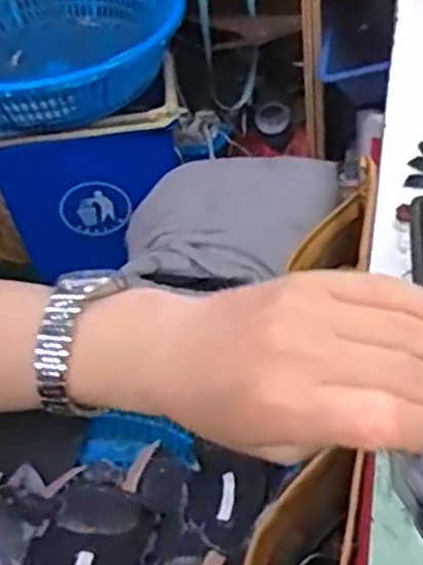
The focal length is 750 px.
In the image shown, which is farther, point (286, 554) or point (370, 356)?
point (286, 554)

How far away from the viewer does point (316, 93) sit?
1.652 metres

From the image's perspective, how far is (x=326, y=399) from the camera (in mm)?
248

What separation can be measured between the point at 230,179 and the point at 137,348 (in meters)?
0.989

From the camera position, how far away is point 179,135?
1765 mm

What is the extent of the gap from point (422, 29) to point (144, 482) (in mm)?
667

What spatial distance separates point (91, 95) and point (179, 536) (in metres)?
0.868

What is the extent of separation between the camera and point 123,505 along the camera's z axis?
29.88 inches

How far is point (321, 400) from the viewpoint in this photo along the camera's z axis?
0.815 feet

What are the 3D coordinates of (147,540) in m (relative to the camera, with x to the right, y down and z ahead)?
(-0.057, 0.236, 0.716)

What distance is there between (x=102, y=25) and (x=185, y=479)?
1215 mm

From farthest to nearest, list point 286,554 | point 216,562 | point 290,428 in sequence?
point 216,562 > point 286,554 > point 290,428

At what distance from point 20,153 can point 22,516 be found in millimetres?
903

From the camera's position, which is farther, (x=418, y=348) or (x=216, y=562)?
(x=216, y=562)

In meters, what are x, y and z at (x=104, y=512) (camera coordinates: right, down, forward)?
(-0.101, 0.222, 0.758)

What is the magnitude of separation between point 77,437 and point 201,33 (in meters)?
1.080

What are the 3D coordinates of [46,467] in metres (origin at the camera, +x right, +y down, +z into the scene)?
(-0.188, 0.213, 0.914)

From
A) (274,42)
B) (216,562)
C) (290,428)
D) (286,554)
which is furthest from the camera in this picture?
(274,42)

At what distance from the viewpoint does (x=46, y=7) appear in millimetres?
1695

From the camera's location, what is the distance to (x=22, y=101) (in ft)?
4.364

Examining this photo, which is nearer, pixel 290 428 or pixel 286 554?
pixel 290 428

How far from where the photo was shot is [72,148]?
149.5 centimetres

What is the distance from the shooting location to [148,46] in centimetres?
131.5
